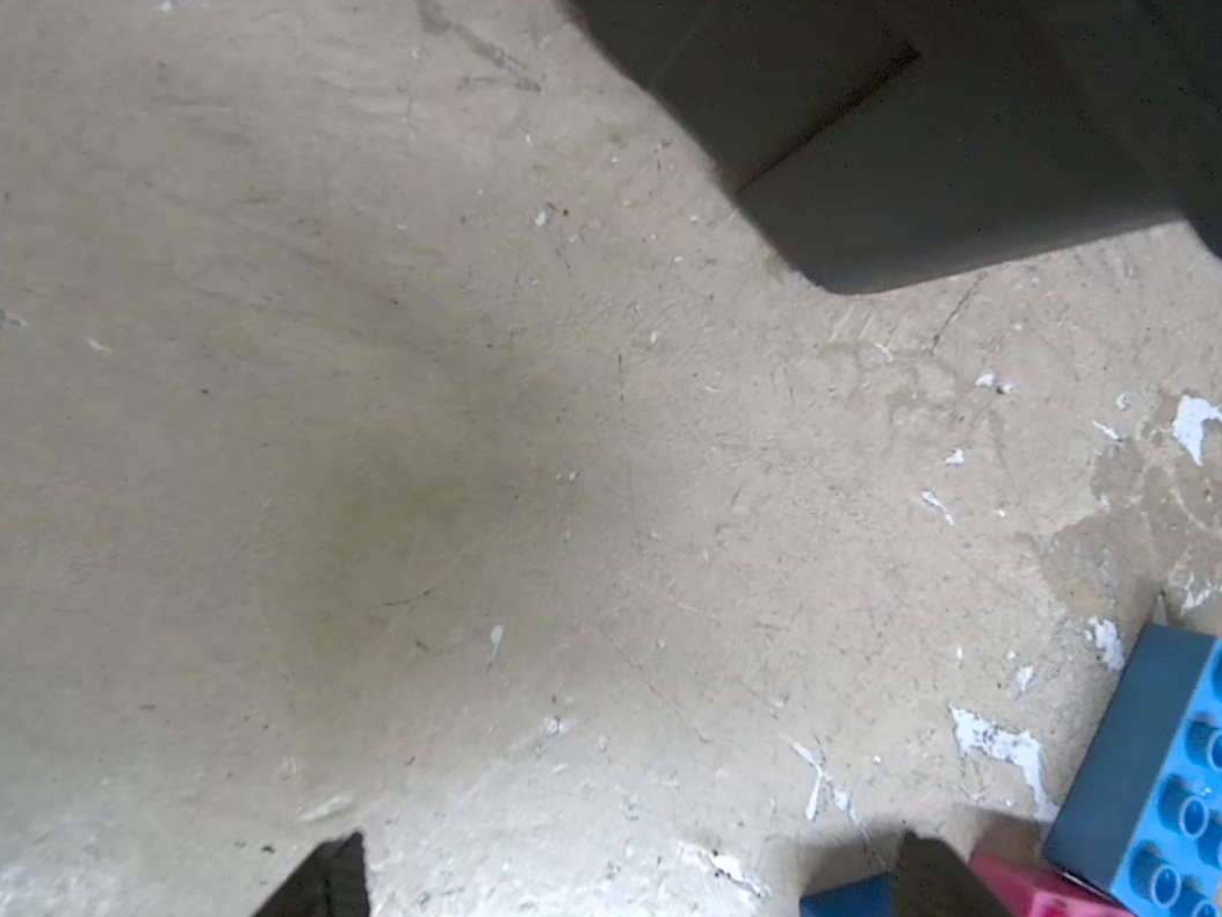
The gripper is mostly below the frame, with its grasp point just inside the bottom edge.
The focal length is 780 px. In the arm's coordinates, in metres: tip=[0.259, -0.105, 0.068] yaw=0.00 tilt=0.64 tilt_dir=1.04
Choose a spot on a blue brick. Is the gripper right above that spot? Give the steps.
Blue brick: at (1171, 785)
Spot straight below the gripper: (534, 749)
Gap right in the image ≈ 0.147 m
Gap up in the image ≈ -0.017 m
Image right, in the arm's axes = (cos(yaw), sin(yaw)) = (cos(0.00), sin(0.00)) = (1.000, 0.000)
Image up, in the arm's axes = (-sin(yaw), cos(yaw)) = (0.000, 1.000)
Move = gap right × image right + gap up × image up = 0.147 × (1.000, 0.000) + (-0.017) × (0.000, 1.000) = (0.147, -0.017) m
Goal = tip + move = (0.259, -0.105) + (0.147, -0.017) = (0.406, -0.122) m
Distance to move = √(0.147² + (-0.017)²) = 0.148 m
Lined up (within 0.02 m)? 0.148 ≥ 0.02, so no
